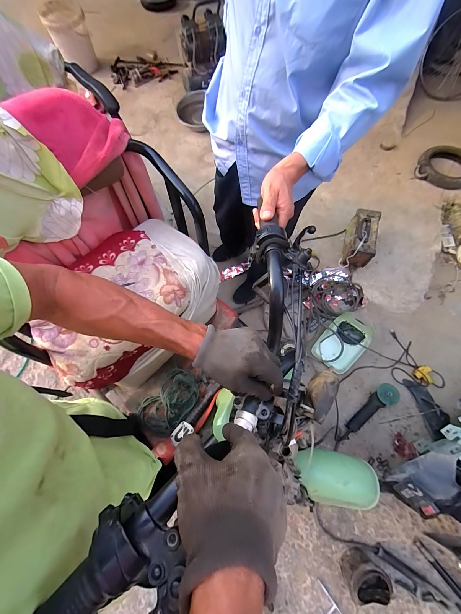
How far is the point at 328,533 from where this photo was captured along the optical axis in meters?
1.06

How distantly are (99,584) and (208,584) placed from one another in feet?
0.34

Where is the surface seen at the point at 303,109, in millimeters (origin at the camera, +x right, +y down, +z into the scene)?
(166, -452, 574)

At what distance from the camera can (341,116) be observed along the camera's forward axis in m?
0.47

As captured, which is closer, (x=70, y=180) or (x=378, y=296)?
(x=70, y=180)

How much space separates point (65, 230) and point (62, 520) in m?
0.66

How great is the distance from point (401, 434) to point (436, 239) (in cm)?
123.7

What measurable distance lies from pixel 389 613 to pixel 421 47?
1.72 meters

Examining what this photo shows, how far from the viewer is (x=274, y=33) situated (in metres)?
0.50

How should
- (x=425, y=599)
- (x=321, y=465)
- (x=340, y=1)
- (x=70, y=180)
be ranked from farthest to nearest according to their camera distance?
(x=425, y=599) → (x=321, y=465) → (x=70, y=180) → (x=340, y=1)

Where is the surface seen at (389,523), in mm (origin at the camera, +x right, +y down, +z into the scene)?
(677, 927, 1083)

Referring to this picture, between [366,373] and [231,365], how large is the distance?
4.279ft

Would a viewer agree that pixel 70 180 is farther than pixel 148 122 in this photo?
No

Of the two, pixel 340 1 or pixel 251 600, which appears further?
pixel 340 1

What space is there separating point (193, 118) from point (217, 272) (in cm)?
175.8

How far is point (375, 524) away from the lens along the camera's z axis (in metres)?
1.08

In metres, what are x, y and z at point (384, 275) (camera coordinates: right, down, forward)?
(0.960, -0.196, 1.577)

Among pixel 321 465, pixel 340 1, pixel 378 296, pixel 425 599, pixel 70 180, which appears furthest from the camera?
pixel 378 296

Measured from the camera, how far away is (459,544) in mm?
1056

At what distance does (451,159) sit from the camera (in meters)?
1.76

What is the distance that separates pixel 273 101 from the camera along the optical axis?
562 millimetres

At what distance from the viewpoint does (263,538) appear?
0.18 metres

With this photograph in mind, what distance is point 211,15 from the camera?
1.73 m
